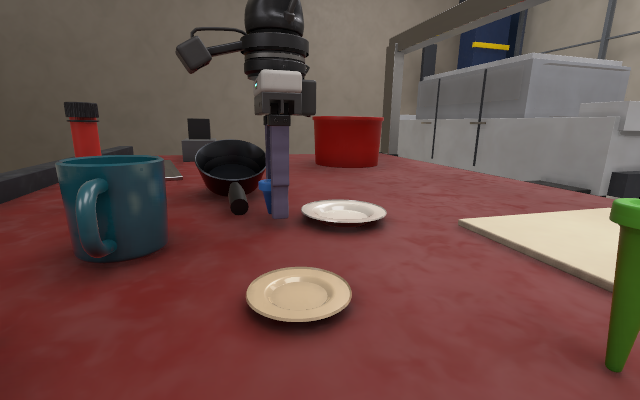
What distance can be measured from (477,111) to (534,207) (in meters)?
2.98

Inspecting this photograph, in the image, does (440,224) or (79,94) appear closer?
(440,224)

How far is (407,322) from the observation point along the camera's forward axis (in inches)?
7.36

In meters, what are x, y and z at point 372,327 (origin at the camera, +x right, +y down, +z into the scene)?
(0.029, 0.071, 0.182)

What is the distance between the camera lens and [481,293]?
0.22 metres

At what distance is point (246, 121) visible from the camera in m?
5.68

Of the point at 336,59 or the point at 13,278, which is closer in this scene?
the point at 13,278

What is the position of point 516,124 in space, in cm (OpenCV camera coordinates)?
(155.8, -59.8, 257.3)

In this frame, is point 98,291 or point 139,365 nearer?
point 139,365

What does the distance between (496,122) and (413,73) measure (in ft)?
13.20

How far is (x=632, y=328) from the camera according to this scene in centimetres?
14.2

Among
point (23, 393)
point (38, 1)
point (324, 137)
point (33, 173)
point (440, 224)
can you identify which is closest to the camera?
point (23, 393)

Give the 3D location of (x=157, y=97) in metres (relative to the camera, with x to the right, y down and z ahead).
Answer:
(-2.611, -1.647, 5.216)

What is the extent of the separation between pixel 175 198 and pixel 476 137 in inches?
120.08

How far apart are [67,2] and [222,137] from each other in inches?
109.08

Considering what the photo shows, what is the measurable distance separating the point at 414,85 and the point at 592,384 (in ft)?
22.65

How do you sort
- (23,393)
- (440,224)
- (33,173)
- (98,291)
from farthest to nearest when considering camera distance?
(33,173)
(440,224)
(98,291)
(23,393)

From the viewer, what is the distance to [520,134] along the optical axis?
8.343ft

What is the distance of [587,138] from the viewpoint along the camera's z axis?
207.5 centimetres

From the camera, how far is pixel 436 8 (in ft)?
20.26

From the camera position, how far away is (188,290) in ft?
0.72

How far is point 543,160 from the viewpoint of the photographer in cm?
236.9

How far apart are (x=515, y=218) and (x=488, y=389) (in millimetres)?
286
